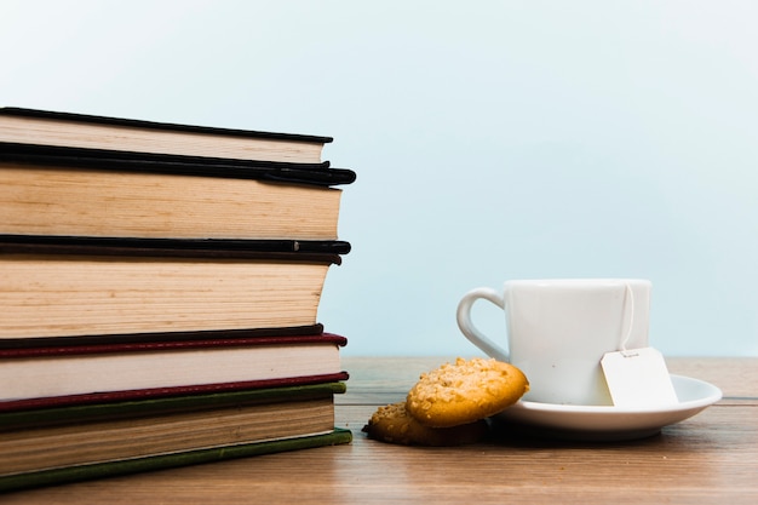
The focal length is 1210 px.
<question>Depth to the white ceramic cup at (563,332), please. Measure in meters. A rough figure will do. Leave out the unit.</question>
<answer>0.70</answer>
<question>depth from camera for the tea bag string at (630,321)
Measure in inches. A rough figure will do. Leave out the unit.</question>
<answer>28</answer>
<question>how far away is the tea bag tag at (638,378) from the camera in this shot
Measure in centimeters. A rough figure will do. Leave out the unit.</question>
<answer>69</answer>
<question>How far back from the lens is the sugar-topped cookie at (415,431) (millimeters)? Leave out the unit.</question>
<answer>671</answer>
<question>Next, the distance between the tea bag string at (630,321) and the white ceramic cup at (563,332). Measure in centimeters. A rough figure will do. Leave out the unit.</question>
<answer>4</answer>
